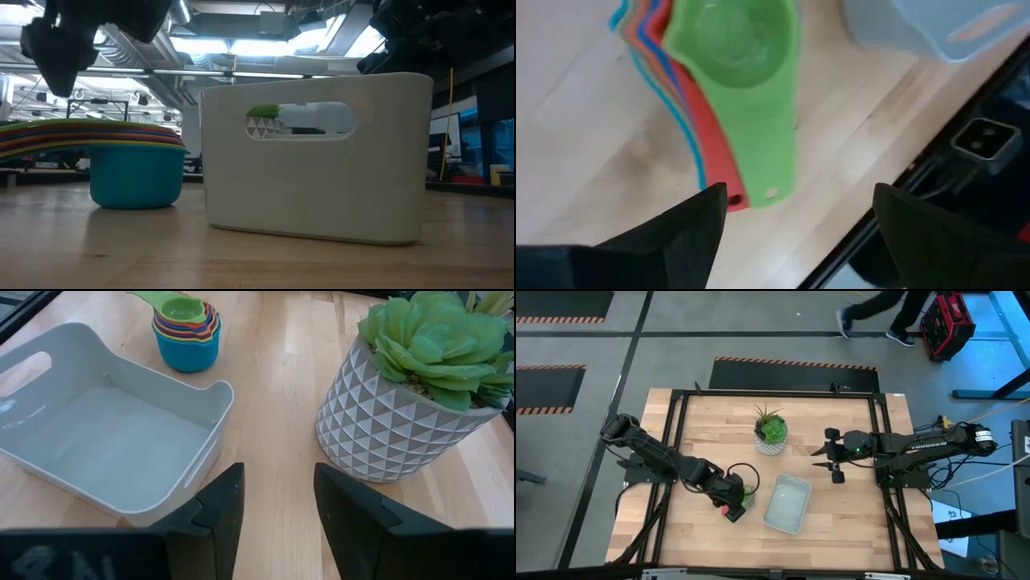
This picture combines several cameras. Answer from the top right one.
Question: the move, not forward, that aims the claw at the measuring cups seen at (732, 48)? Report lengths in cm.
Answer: Shift it 3.0 cm left and 5.7 cm up.

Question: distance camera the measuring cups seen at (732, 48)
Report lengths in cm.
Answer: Around 12.2 cm.

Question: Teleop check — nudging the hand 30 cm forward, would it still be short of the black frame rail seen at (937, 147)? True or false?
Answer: False

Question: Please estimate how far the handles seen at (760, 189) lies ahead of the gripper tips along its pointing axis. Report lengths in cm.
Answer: Looks like 4.1 cm.

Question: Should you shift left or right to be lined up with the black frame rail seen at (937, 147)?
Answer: Right, judging by the image.

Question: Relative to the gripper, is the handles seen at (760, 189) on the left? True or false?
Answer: True

